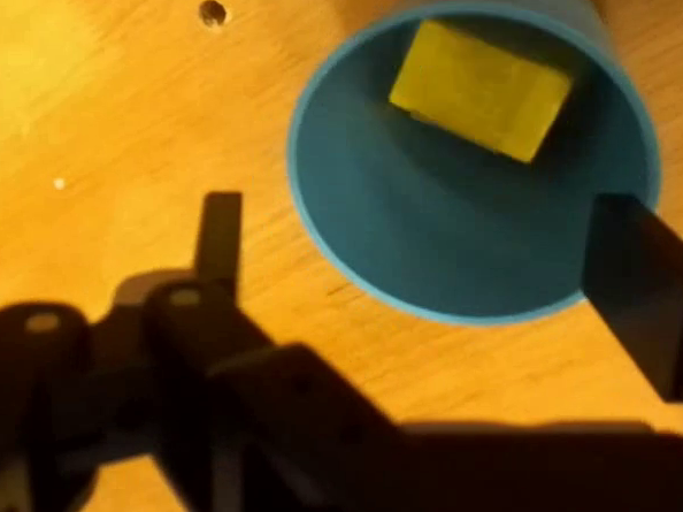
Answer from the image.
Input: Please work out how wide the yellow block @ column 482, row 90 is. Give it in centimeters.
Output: 2.3 cm
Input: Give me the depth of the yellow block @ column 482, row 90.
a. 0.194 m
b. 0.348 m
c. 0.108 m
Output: a.
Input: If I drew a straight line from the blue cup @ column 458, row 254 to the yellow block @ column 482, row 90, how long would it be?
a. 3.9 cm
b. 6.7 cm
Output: a.
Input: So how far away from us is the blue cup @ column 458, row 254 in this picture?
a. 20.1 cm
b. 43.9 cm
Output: a.
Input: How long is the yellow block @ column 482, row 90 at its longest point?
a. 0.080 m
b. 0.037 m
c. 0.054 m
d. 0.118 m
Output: b.
